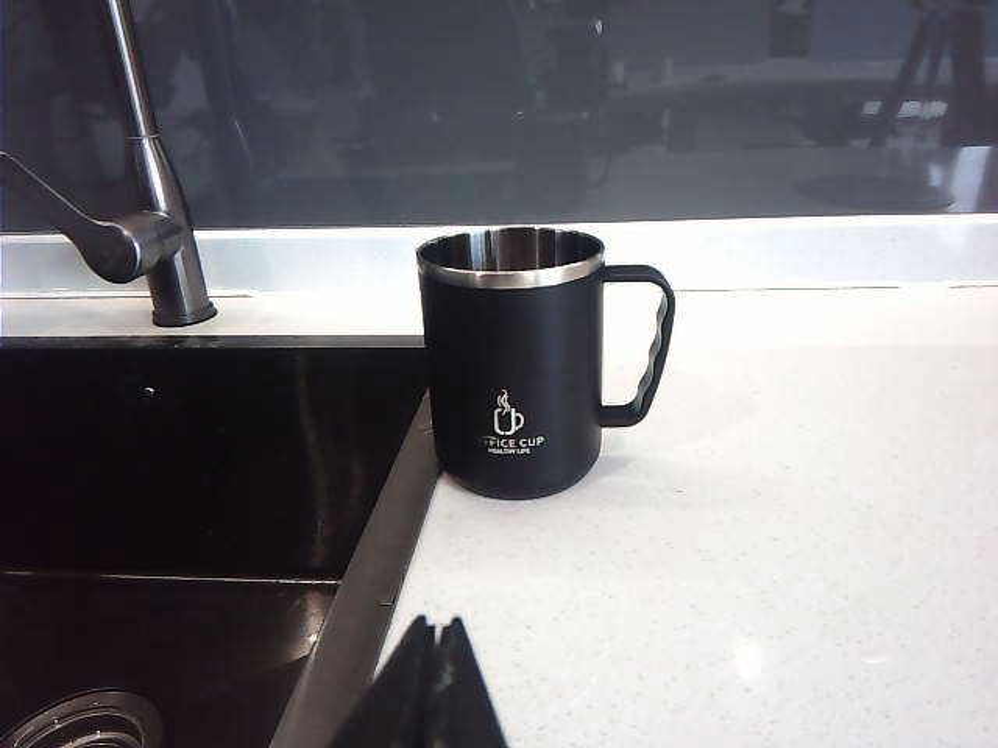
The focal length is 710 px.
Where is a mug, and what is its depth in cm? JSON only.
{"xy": [513, 366], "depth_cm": 29.6}
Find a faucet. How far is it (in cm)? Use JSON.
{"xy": [158, 204], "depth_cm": 53.7}
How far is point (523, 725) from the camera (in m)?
0.219
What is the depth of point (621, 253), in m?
0.590
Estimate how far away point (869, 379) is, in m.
0.431
